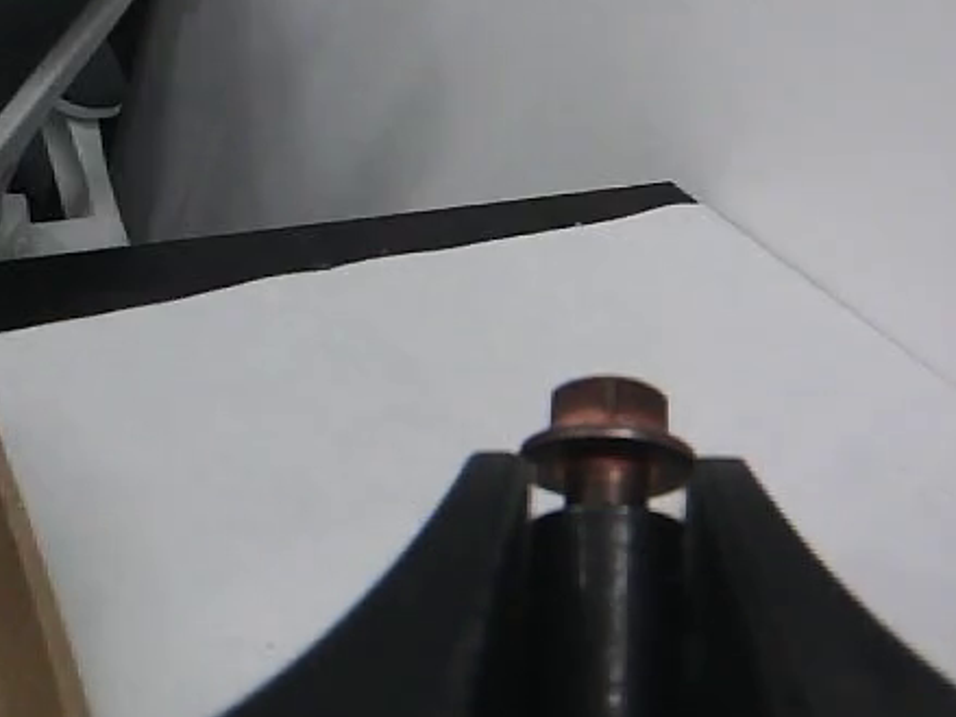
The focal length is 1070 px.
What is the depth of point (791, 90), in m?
0.772
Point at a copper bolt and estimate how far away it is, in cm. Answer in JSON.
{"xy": [608, 430], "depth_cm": 11.1}
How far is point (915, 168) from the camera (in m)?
0.725
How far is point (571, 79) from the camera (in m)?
0.892
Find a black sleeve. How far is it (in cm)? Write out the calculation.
Location: (604, 641)
Edges: (525, 660), (684, 660)
Size in the image = 684 - 525 = 159 px
Actual size ≈ 1.6 cm
Depth = focal length * actual size / size in the image = 1070 * 1.6 / 159 = 10.8 cm
